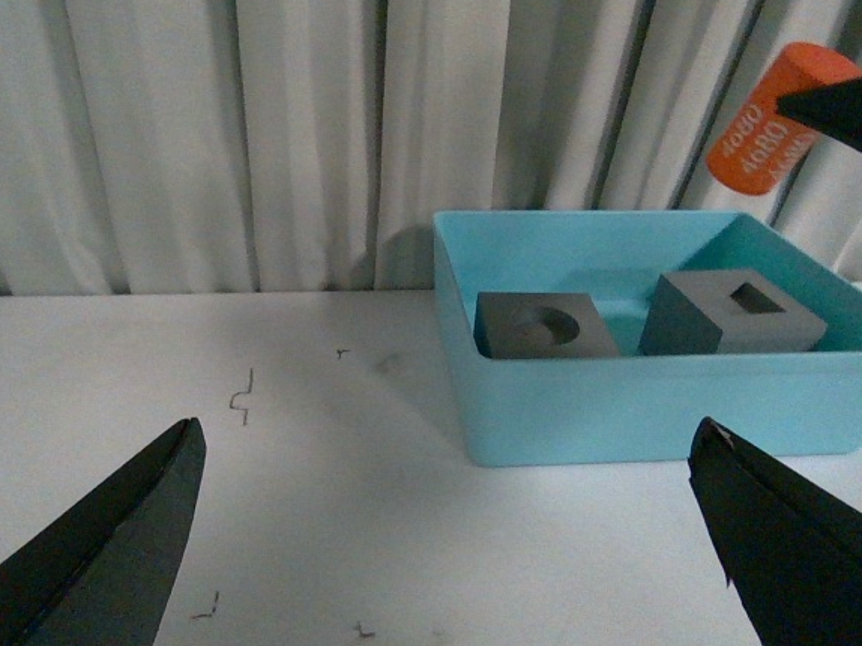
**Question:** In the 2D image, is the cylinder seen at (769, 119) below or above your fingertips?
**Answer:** Above

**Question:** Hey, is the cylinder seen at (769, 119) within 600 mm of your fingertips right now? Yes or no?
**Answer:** Yes

